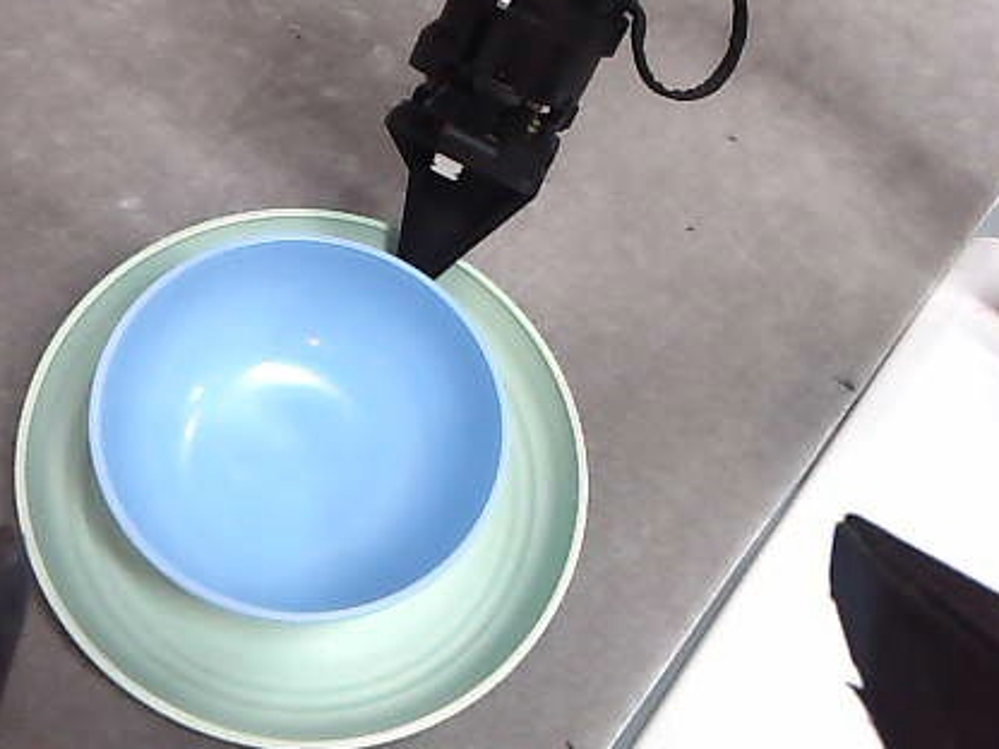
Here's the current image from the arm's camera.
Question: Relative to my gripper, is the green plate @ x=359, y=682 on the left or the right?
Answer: left

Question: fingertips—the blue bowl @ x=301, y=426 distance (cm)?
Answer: 31.5 centimeters

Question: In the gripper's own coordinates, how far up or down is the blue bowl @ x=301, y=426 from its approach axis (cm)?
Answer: 13.1 centimeters down

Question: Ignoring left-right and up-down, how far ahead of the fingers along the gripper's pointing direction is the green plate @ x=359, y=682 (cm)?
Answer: 19.3 centimeters

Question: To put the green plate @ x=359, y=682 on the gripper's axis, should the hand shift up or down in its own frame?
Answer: down

